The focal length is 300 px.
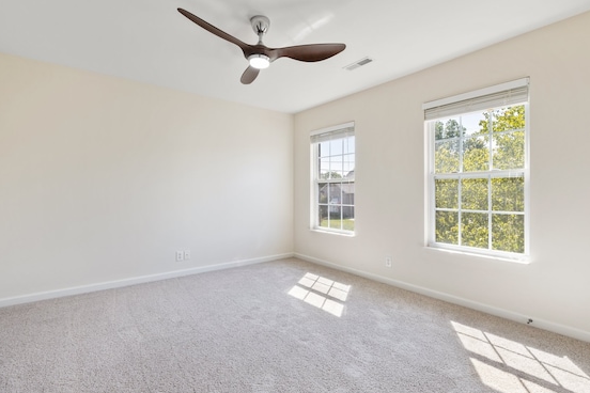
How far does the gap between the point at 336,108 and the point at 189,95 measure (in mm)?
2090

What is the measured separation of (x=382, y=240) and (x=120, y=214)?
10.6 feet

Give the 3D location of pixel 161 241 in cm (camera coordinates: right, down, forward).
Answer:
(-174, 59, 386)

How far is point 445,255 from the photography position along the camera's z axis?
3.14m

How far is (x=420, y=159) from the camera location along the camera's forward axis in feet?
11.0

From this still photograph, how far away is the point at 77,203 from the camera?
330 centimetres

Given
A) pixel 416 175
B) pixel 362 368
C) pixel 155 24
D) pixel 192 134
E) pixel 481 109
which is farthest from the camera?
pixel 192 134

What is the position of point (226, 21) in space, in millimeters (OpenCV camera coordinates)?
(-551, -1396, 2343)

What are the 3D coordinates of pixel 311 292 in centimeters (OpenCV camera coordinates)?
(19, 110, 343)

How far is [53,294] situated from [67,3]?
9.25 feet

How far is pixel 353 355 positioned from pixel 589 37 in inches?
117

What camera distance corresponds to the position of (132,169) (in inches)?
143

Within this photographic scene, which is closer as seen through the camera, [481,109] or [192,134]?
[481,109]

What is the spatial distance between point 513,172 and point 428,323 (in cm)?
157

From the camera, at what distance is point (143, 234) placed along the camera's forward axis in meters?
3.73

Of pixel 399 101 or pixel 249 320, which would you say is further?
pixel 399 101

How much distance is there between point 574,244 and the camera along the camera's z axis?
2344 millimetres

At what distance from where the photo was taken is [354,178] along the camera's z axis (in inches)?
164

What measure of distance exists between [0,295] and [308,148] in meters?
4.10

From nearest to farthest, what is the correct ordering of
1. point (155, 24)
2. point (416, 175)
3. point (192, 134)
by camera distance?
point (155, 24) < point (416, 175) < point (192, 134)

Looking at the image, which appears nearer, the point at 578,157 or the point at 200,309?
the point at 578,157

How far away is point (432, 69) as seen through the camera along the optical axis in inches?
127

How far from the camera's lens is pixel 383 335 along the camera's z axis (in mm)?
2409
